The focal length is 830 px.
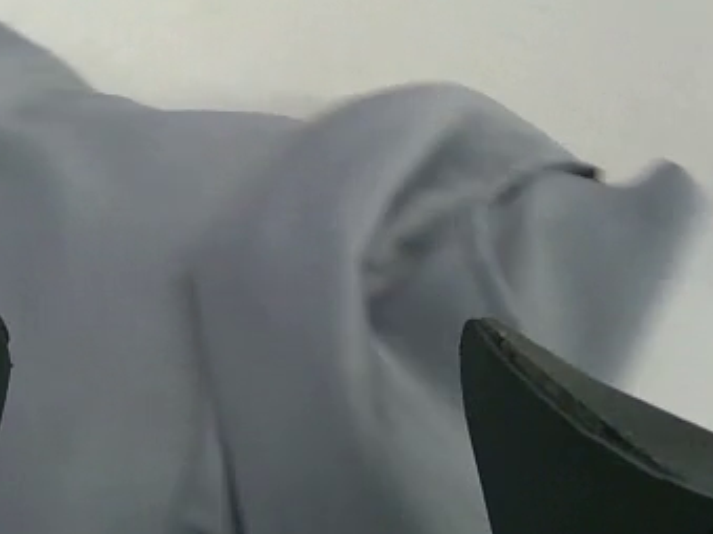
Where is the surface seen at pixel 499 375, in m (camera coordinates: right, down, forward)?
(0.022, 0.016, 0.130)

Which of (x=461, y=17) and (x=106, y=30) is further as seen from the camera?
(x=461, y=17)

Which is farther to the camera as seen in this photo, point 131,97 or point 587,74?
point 587,74

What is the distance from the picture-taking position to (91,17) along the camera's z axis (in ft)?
1.439

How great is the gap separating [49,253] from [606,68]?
1.397 feet

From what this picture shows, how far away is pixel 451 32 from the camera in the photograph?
0.553 m

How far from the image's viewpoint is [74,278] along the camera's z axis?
36.1cm

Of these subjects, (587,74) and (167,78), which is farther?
(587,74)

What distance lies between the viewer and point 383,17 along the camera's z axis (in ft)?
1.740

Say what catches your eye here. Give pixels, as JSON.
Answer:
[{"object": "grey pillowcase", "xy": [123, 272]}]

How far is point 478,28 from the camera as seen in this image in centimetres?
56.5

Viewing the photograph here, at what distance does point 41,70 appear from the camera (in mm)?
407

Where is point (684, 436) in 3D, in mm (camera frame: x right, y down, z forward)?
(36, 19, 97)

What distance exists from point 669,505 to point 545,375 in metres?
0.039

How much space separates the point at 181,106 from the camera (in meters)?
0.452

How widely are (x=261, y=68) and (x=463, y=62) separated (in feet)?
0.478

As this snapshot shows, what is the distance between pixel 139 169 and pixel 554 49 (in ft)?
1.095

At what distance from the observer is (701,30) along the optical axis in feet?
2.197
